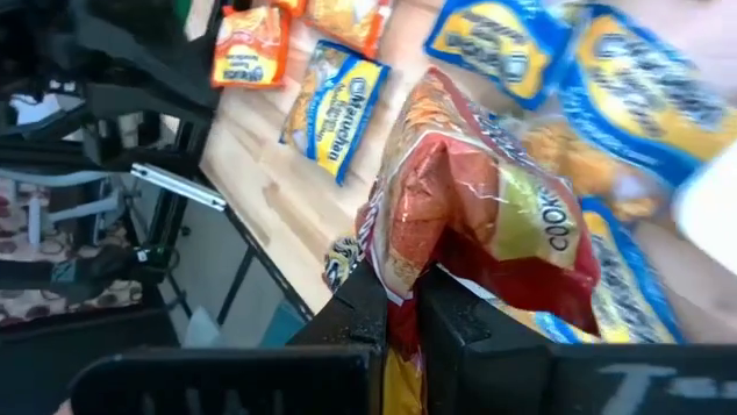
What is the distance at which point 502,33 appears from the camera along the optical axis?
0.29 metres

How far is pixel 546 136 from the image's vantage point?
0.28m

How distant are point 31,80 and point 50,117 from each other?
0.36 meters

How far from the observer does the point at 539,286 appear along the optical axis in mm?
91

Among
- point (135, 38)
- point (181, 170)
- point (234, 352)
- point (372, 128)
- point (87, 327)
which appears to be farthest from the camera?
point (87, 327)

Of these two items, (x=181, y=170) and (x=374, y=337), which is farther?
(x=181, y=170)

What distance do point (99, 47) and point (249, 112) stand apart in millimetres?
368

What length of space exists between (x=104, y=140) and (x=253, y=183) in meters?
0.30

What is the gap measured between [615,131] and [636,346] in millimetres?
265

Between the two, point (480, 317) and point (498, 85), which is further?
point (498, 85)

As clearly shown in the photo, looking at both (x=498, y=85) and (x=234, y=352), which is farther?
(x=498, y=85)

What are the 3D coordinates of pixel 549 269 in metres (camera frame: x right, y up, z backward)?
(0.042, -0.014, -0.087)

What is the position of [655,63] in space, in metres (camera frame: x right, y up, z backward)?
(0.185, 0.093, -0.244)

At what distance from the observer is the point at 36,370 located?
6.095 ft

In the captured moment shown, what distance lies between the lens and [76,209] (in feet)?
6.90

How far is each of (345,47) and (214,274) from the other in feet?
6.43

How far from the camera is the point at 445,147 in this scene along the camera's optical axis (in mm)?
81

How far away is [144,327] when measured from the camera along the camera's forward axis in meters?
2.31

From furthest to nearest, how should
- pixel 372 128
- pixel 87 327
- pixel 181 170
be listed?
pixel 87 327 > pixel 181 170 > pixel 372 128

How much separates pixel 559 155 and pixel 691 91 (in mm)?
80

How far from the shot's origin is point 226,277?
2.03 metres

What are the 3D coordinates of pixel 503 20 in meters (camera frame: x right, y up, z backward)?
(0.103, 0.143, -0.287)

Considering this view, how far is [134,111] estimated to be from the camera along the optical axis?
23.8 centimetres
